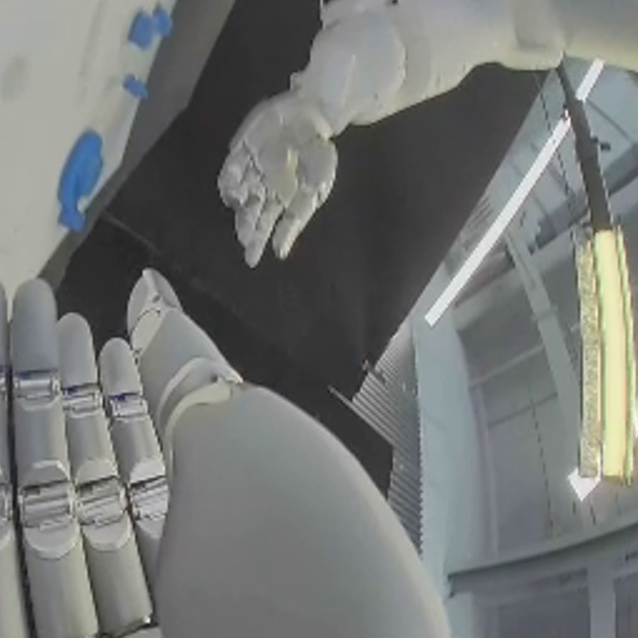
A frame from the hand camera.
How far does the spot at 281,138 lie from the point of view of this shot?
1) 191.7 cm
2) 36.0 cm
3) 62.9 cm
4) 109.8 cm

2

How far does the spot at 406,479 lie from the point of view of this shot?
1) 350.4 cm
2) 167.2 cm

2

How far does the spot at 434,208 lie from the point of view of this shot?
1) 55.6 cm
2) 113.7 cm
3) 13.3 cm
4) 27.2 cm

2

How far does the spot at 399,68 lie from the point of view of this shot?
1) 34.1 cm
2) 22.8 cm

1

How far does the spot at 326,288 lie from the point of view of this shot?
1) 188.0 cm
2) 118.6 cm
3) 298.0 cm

2

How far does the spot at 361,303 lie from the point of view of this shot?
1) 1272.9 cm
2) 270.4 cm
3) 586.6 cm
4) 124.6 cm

4

